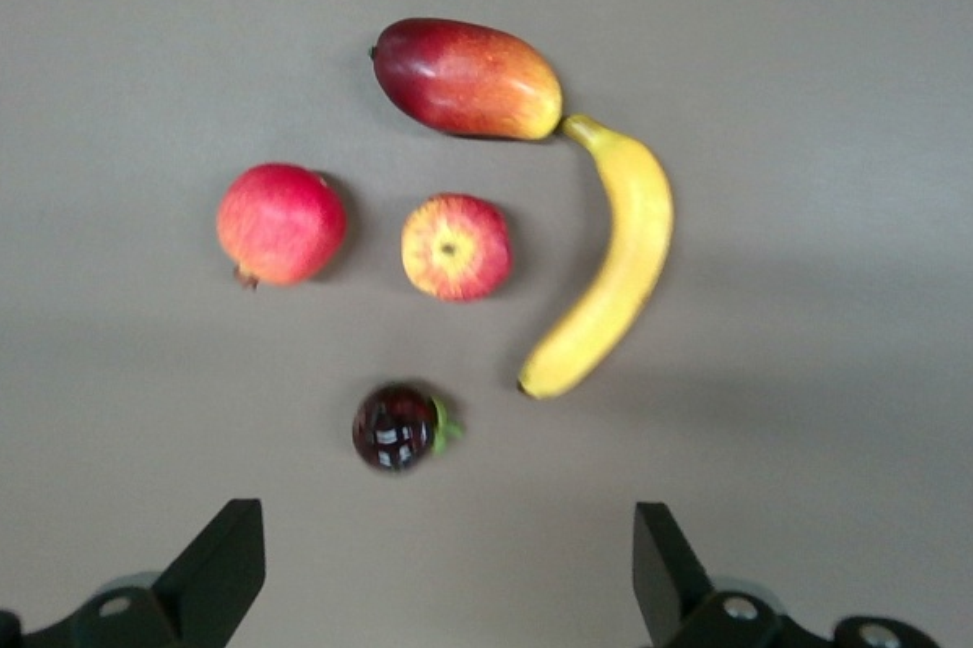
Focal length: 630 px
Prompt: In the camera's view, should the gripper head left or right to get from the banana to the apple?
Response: Left

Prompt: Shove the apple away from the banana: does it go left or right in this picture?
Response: Left

